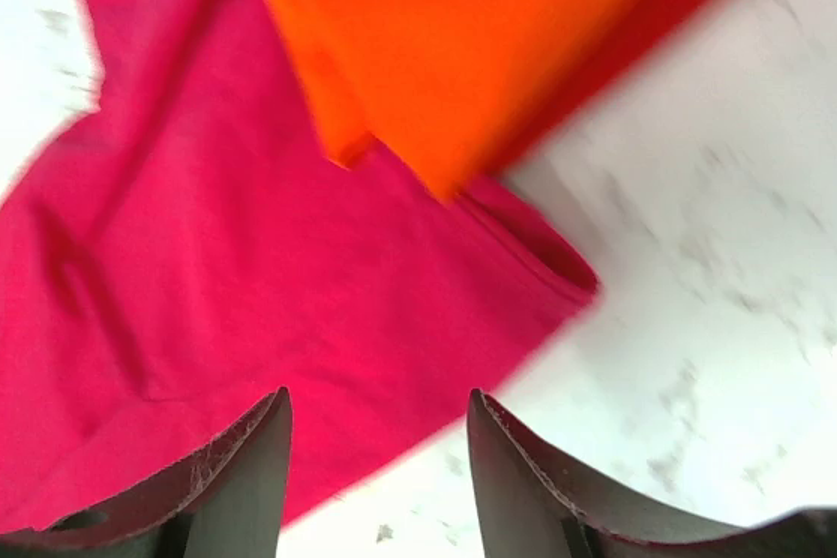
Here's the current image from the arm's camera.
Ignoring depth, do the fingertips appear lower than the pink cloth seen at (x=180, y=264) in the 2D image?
Yes

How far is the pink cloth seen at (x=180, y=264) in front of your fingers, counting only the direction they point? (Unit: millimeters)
157 millimetres

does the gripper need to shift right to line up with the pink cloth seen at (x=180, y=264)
No

